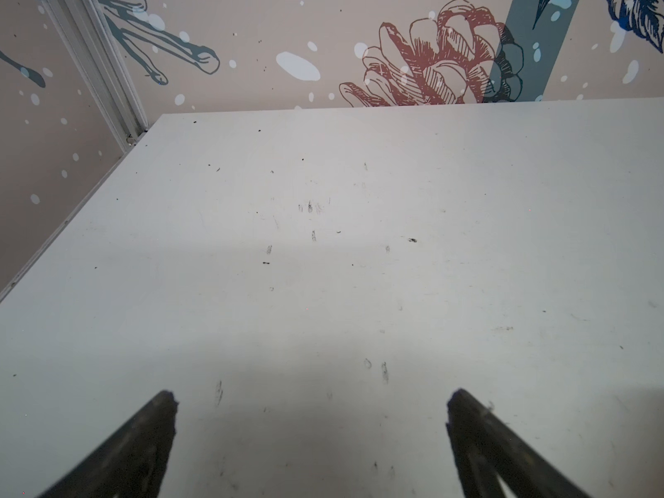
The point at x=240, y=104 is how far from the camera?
422 millimeters
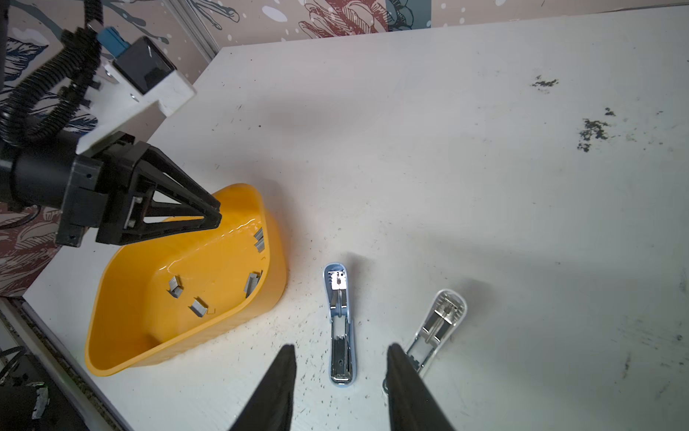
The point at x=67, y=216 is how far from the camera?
168 millimeters
